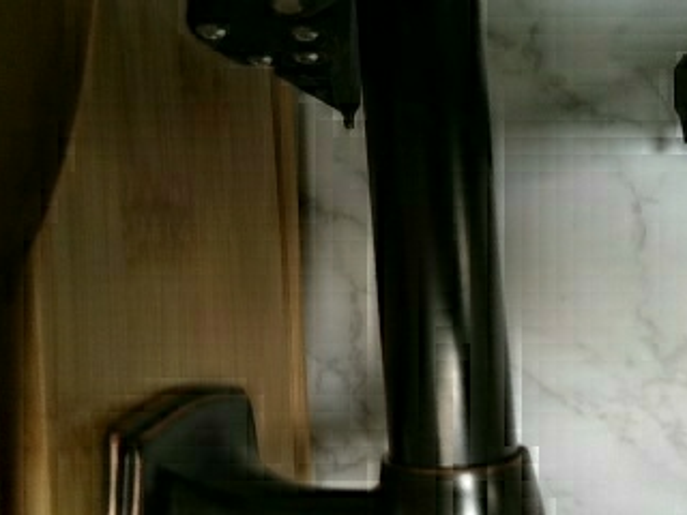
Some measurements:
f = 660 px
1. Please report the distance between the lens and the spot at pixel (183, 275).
The depth is 13.4 centimetres.
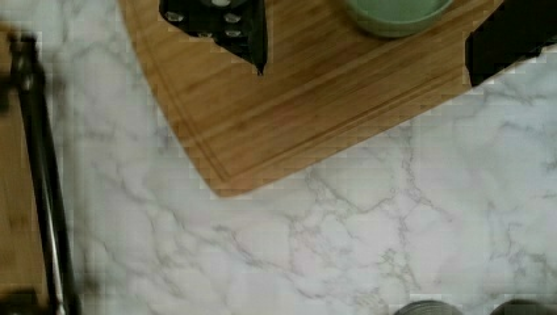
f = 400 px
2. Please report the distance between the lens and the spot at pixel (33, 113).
The depth is 37.0 centimetres.
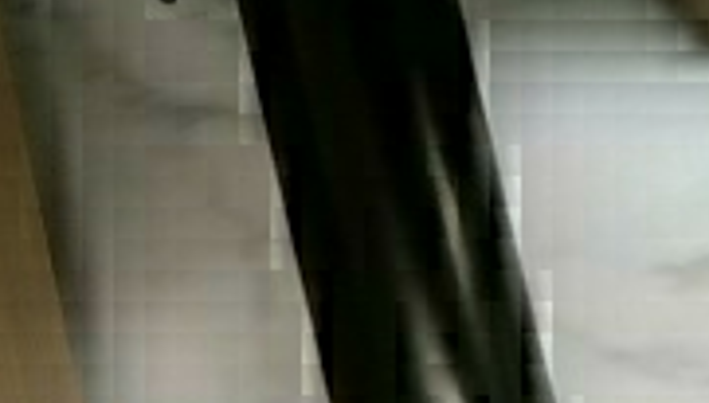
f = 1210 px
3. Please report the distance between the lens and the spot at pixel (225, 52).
The depth is 21.0 centimetres.
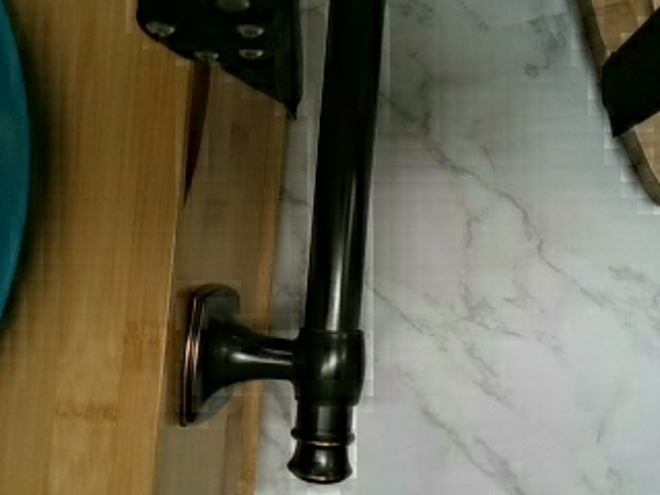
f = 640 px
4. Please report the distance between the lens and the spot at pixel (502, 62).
The depth is 31.6 centimetres.
